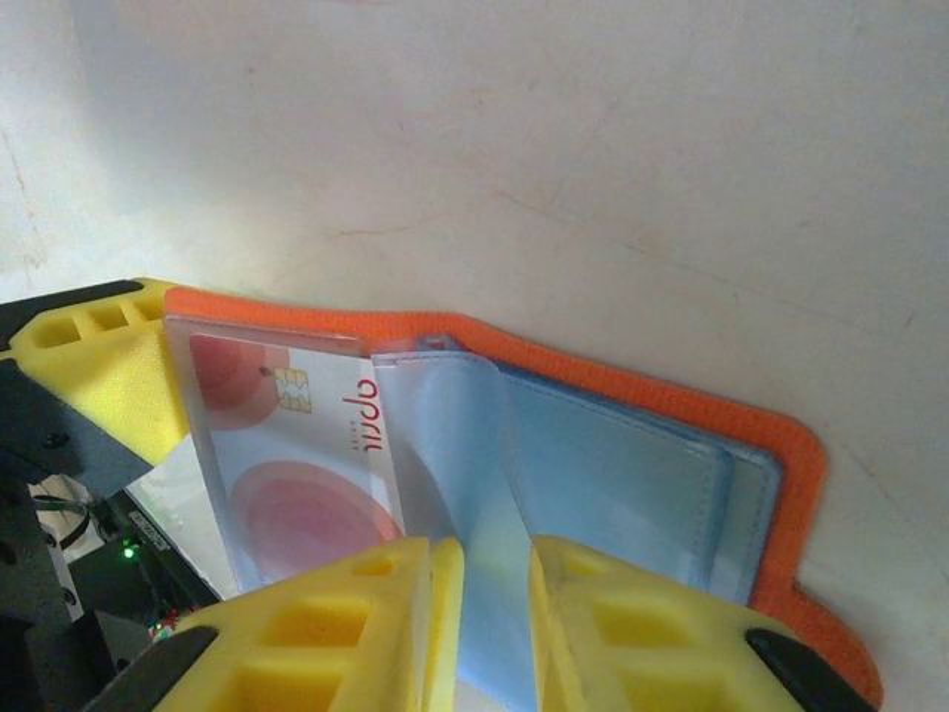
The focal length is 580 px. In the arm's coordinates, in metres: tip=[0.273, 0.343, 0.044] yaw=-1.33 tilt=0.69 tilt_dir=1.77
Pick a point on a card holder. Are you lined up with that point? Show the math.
Card holder: at (623, 386)
Going straight down, the gripper lands at: (567, 485)
Error right in the picture ~ 0.007 m
Error up in the picture ~ 0.023 m
Picture right, in the arm's axes = (cos(yaw), sin(yaw)) = (cos(-1.33), sin(-1.33)) = (0.238, -0.971)
Picture up, in the arm's axes = (-sin(yaw), cos(yaw)) = (0.971, 0.238)
Move = error right * picture right + error up * picture up = 0.007 * (0.238, -0.971) + 0.023 * (0.971, 0.238) = (0.024, -0.001) m
New position = tip + move = (0.273, 0.343) + (0.024, -0.001) = (0.297, 0.342) m
Distance to move = sqrt(0.024**2 + (-0.001)**2) = 0.024 m
Lined up (within 0.02 m)? 0.024 >= 0.02, so no
